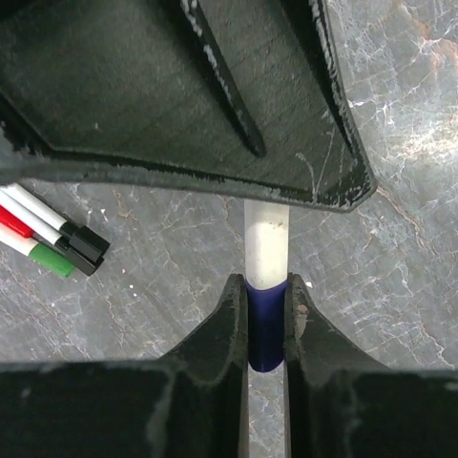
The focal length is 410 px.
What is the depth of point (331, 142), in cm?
9.8
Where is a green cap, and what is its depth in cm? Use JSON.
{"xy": [44, 257], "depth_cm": 29.6}
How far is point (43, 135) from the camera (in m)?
0.069
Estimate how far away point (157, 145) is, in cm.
7.9
